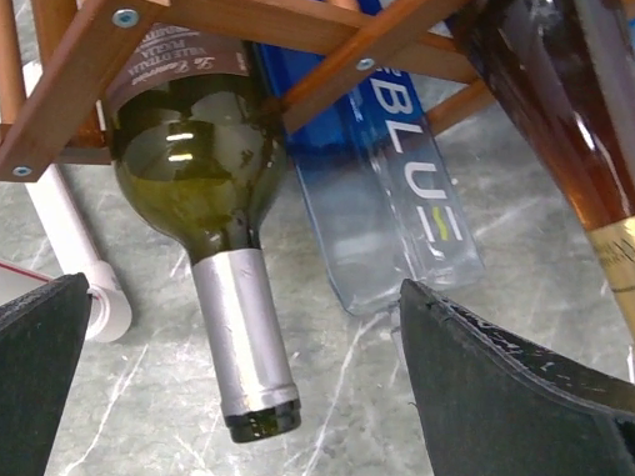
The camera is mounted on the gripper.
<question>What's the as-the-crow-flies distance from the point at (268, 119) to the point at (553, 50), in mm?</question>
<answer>116 millimetres</answer>
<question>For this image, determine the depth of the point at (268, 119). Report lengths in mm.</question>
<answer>218 millimetres</answer>
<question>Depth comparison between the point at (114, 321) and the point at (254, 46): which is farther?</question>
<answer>the point at (114, 321)</answer>
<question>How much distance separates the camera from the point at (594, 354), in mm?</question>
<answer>345 millimetres</answer>
